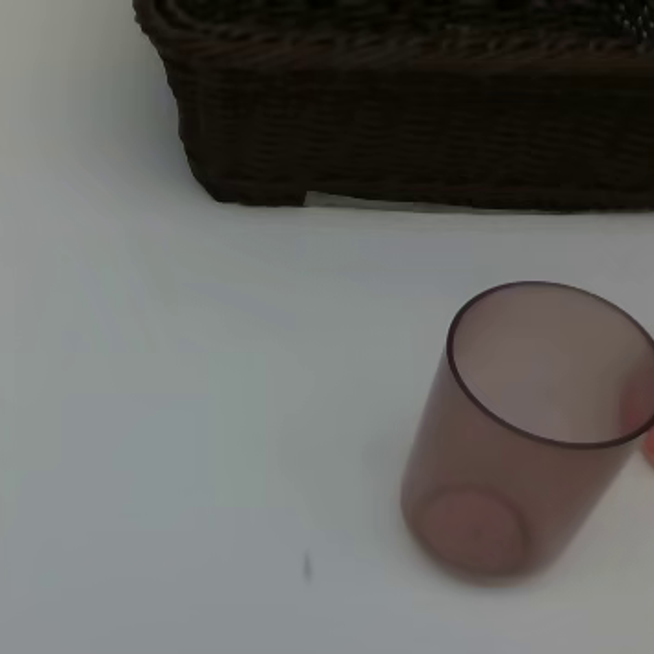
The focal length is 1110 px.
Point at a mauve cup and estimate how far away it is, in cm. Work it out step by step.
Pixel: (552, 381)
Opposite edges: (424, 549), (604, 302)
Apparent span = √((604 − 424)² + (549 − 302)²) = 306 px
True span ≈ 11.3 cm
Distance = focal length × true span ÷ apparent span = 1110 × 11.3 ÷ 306 = 41.0 cm
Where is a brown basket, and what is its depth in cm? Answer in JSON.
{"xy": [555, 105], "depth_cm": 49.0}
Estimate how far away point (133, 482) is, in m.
0.459
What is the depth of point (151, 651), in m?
0.412
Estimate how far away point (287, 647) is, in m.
0.415
